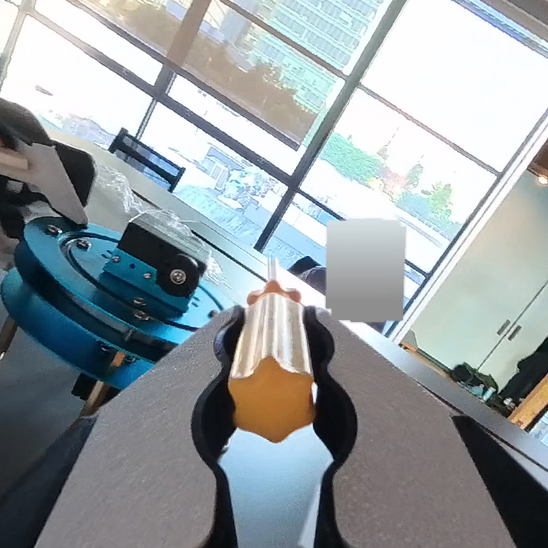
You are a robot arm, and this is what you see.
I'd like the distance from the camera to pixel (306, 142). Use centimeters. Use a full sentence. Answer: The depth of pixel (306, 142) is 389.0 cm.
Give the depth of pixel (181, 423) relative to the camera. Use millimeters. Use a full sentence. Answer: The range from the camera to pixel (181, 423) is 90 mm.
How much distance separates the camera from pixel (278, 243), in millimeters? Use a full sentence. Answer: Pixel (278, 243) sits 4005 mm from the camera.
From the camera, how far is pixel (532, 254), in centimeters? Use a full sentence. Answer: Measured from the camera, pixel (532, 254) is 300.1 cm away.
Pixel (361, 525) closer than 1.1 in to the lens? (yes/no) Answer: no
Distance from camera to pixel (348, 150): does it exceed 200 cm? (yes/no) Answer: yes
